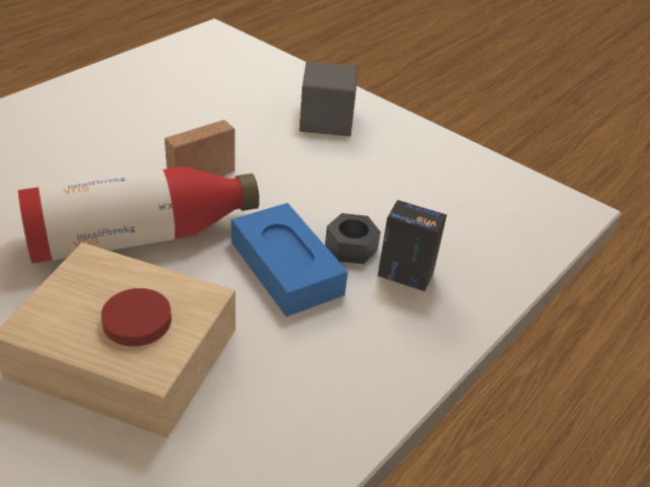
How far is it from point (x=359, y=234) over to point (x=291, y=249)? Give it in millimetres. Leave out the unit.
70

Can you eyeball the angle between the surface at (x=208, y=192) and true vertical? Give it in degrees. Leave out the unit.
44

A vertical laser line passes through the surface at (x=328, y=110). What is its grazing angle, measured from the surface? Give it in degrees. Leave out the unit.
0

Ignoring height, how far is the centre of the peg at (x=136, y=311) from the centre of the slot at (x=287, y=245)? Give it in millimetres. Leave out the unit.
140

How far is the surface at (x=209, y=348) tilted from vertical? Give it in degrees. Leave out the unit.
0

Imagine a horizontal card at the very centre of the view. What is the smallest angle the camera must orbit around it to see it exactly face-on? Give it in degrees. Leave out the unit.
50

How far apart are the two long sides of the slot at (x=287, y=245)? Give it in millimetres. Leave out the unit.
26

